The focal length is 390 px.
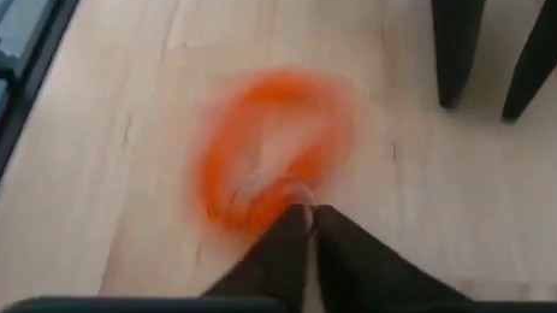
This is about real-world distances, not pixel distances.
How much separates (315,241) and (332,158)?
36 millimetres

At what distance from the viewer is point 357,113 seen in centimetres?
12.7

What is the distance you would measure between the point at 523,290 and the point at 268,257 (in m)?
0.067

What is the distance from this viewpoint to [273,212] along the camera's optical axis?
0.387 feet

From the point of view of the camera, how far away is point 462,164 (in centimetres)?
11.2

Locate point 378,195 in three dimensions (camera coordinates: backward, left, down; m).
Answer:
(-0.113, -0.029, 0.011)

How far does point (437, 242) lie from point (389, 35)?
0.075 metres

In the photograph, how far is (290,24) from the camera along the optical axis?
152mm

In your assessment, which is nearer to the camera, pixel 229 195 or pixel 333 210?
pixel 333 210

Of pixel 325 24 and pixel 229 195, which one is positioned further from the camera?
pixel 325 24

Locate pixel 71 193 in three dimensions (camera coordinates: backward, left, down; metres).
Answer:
(-0.139, 0.074, 0.013)

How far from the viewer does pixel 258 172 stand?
125 mm

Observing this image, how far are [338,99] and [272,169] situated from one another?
0.033 meters

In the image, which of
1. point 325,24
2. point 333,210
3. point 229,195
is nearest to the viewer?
point 333,210

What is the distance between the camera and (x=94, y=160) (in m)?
0.144

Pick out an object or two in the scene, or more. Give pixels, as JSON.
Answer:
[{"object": "orange rubber band", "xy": [272, 145]}]

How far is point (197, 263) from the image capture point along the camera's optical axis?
0.383 ft

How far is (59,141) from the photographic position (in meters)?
0.152
